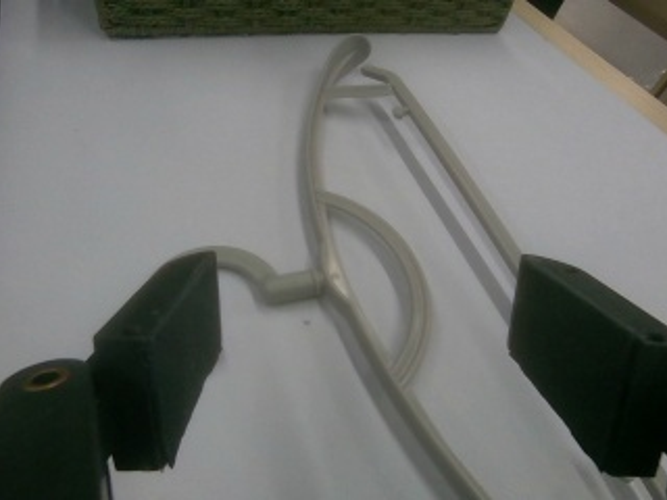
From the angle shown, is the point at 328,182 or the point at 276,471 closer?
the point at 276,471

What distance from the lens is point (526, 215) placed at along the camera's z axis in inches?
11.43

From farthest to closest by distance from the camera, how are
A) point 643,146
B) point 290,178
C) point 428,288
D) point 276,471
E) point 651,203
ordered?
point 643,146
point 651,203
point 290,178
point 428,288
point 276,471

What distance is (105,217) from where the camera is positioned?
0.233 m

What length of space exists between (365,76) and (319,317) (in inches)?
9.08

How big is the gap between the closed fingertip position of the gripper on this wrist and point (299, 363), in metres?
0.100

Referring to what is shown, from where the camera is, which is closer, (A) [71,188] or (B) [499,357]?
(B) [499,357]

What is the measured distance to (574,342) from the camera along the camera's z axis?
78 mm

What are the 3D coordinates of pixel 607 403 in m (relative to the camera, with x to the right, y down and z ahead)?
(0.043, 0.024, 0.071)

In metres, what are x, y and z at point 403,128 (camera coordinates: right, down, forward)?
(0.050, -0.088, 0.328)

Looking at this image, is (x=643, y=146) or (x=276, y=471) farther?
(x=643, y=146)

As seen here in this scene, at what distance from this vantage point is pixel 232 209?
25.1 cm

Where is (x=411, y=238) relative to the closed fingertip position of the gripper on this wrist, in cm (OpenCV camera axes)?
(3.8, -1.3, 14.9)

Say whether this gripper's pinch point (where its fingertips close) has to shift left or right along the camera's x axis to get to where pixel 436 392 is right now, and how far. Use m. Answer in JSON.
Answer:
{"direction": "right", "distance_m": 0.039}

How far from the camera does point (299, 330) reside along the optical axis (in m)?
0.211

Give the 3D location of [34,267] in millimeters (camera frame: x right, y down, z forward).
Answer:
(-140, 8, 207)

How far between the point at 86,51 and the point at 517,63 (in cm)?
36.9

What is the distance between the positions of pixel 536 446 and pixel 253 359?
0.127m

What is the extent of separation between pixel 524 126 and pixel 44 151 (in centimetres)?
33.5

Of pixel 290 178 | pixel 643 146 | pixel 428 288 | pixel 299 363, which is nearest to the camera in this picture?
pixel 299 363

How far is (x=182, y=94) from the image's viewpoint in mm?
310

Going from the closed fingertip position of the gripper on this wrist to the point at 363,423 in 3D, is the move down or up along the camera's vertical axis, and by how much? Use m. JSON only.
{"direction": "down", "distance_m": 0.066}

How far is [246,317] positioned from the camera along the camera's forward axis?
210 millimetres

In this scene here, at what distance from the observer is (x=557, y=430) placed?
201mm

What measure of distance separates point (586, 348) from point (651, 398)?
0.036 feet

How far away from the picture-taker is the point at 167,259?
0.223m

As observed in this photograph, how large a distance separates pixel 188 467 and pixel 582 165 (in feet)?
1.070
